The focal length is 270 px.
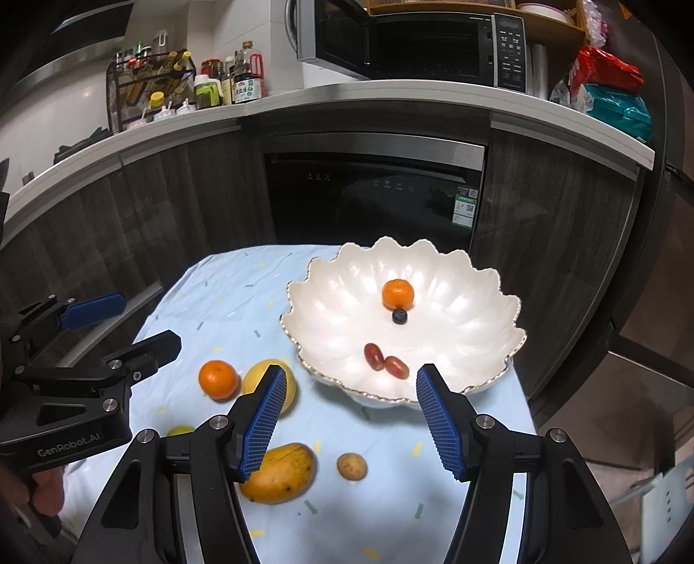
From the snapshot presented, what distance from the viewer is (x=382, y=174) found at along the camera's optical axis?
1.763 feet

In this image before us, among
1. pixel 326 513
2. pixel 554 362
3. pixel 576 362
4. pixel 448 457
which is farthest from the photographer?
pixel 554 362

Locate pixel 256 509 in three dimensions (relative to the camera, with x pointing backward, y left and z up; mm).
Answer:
(-173, 84, -190)

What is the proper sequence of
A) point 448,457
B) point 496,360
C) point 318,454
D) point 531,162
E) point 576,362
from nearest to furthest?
point 448,457 < point 318,454 < point 496,360 < point 531,162 < point 576,362

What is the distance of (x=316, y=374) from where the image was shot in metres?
0.225

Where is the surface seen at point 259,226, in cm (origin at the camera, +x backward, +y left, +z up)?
(-82.0, 29.9, 23.5)

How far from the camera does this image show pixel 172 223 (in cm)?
54.8

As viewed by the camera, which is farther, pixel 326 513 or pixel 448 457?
pixel 326 513

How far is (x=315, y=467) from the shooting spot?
213 mm

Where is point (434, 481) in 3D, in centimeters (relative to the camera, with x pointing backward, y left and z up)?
(-19.4, -7.7, -16.7)

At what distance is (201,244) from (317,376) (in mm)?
614

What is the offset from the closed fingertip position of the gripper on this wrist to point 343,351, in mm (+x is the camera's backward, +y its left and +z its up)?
(-188, 10, -27)

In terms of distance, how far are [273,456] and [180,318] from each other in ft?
0.963

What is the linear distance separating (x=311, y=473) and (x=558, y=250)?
0.556 metres

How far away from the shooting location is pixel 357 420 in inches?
10.00

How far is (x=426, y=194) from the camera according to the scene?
51.3 cm

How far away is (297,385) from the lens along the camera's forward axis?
0.291m

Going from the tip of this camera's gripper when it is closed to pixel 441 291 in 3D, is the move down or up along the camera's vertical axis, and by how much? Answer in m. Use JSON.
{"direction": "up", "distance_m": 0.046}

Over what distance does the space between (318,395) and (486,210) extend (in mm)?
453

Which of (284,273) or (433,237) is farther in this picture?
(433,237)

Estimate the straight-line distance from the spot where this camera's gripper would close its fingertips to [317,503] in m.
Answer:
0.157

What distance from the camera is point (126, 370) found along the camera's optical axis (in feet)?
0.296

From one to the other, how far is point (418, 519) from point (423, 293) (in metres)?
0.304

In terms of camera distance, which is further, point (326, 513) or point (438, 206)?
point (438, 206)

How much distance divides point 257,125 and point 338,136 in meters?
0.285

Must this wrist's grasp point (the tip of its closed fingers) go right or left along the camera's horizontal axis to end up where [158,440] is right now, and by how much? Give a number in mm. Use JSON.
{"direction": "left", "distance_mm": 64}

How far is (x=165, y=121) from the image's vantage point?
1.306 feet
